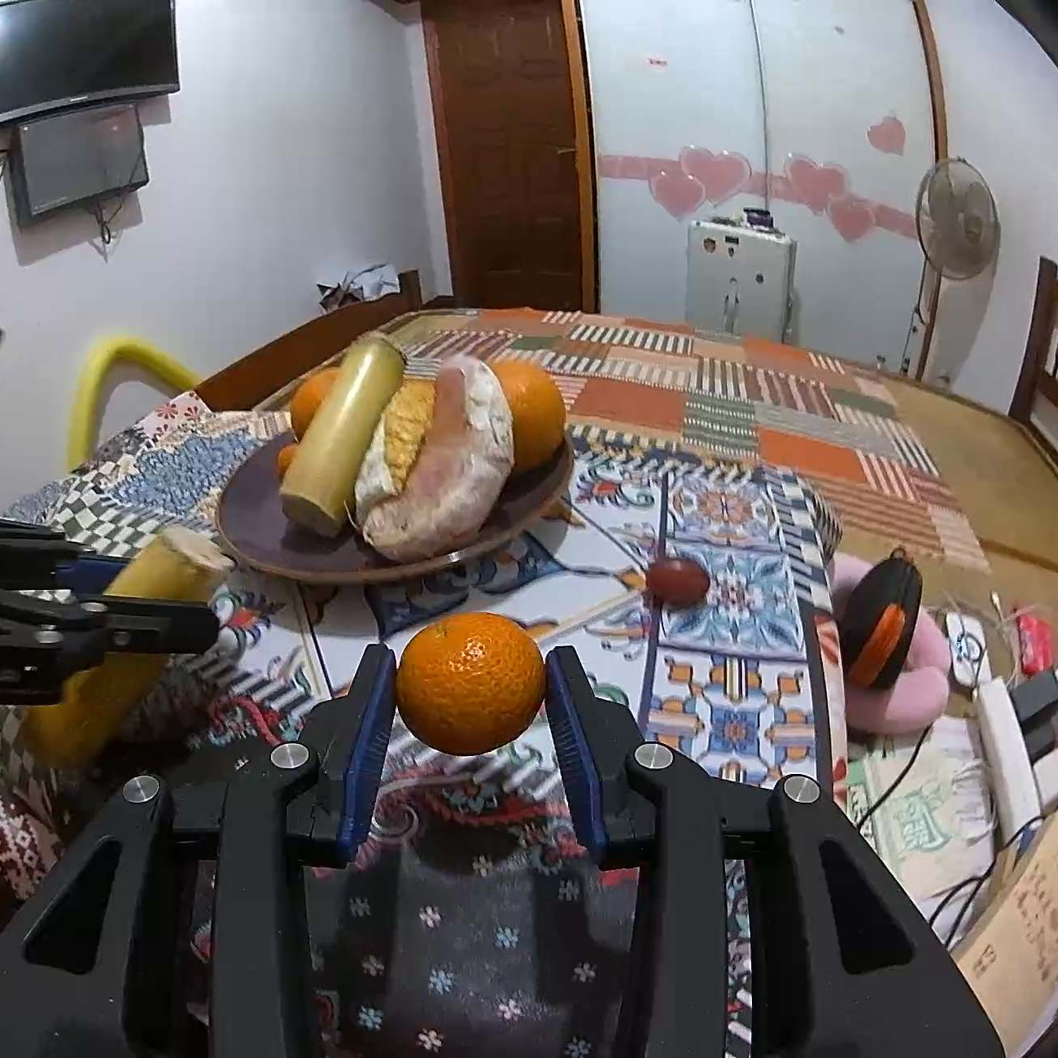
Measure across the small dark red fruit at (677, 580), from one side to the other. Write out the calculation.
True size ≈ 2.1 cm
Opposite edges: (677, 557), (677, 609)
Size in the image = 609 - 557 = 52 px
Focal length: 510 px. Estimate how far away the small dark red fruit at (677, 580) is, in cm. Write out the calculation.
Distance = focal length × true size / size in the image = 510 × 2.1 / 52 = 20.6 cm
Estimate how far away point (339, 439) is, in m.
0.232
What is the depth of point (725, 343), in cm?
101.7
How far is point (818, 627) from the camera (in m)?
0.174
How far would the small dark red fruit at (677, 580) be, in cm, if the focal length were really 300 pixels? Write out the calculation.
Distance = focal length × true size / size in the image = 300 × 2.1 / 52 = 12.1 cm
